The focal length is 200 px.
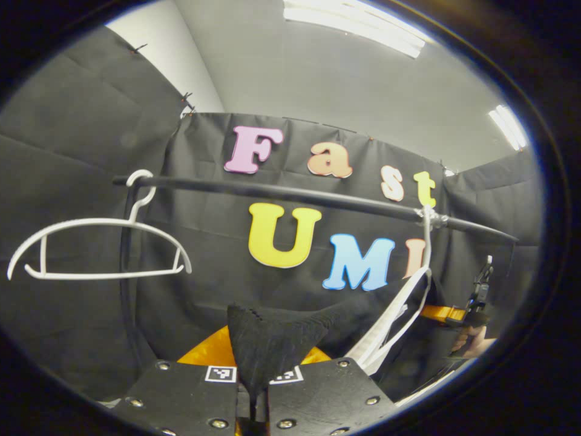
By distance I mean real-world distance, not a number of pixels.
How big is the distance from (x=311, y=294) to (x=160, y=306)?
0.658 meters

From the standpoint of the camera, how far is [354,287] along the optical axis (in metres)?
0.769

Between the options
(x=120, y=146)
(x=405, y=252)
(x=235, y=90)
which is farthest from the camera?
(x=235, y=90)

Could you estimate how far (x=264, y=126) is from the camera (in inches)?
40.29

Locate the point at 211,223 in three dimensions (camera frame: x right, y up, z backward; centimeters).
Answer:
(-34.7, -2.8, -80.3)

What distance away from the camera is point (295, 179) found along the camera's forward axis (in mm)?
937

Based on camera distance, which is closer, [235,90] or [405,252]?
[405,252]

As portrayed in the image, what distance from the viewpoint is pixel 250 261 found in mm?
757

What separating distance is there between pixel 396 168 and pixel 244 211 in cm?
86.7

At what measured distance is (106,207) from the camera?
1.794ft

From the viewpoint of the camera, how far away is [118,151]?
0.567 metres

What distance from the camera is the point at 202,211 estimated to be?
2.693 feet

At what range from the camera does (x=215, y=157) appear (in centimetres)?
95.8

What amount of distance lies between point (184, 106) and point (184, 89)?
0.298 metres

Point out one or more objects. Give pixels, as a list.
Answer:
- bare white hanger (95, 248)
- dark rail (289, 194)

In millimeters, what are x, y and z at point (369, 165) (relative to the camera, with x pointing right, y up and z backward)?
(446, 325, -974)

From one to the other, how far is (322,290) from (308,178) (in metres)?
0.592
